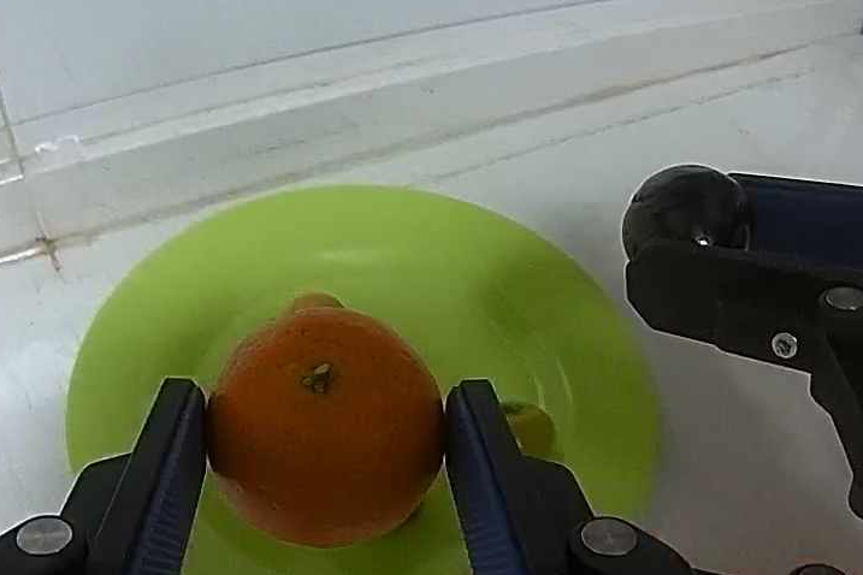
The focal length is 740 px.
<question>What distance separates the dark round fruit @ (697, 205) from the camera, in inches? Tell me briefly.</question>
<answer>The distance between the lens and the dark round fruit @ (697, 205) is 5.4 in.</answer>
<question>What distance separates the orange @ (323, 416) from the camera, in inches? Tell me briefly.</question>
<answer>The distance between the lens and the orange @ (323, 416) is 4.2 in.</answer>
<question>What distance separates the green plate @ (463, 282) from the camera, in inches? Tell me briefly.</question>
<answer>The distance between the lens and the green plate @ (463, 282) is 12.4 in.</answer>
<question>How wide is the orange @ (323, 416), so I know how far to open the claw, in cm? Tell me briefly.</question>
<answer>For the orange @ (323, 416), the width is 3.8 cm.</answer>
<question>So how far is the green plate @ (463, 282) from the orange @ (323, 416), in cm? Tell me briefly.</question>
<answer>Measured point to point, the green plate @ (463, 282) and the orange @ (323, 416) are 21.8 cm apart.</answer>
